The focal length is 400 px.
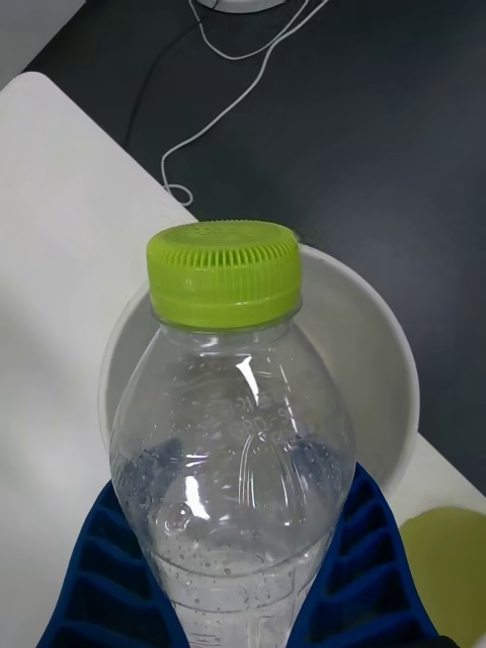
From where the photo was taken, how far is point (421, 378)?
111.2 cm

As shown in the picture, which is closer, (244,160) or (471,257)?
(471,257)

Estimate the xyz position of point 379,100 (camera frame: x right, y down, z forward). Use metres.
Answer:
(0.447, -0.723, 1.257)

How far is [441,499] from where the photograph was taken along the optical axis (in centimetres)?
44.1

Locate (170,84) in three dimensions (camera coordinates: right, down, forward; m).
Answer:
(-0.239, -0.851, 1.383)

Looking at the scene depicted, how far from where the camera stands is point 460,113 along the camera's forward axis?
121.1cm

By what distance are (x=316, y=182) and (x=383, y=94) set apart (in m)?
0.364

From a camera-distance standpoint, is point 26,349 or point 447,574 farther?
point 26,349

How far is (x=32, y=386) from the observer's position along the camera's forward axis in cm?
52.7

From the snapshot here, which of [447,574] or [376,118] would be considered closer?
[447,574]

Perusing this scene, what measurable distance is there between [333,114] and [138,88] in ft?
2.273

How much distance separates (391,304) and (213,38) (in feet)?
3.650

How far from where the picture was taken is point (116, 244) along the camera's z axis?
535 millimetres

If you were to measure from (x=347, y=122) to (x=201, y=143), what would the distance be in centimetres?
47.6

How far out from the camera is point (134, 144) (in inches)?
53.82

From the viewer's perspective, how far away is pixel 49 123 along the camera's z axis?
0.572 m

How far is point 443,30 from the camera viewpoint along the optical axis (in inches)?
49.83
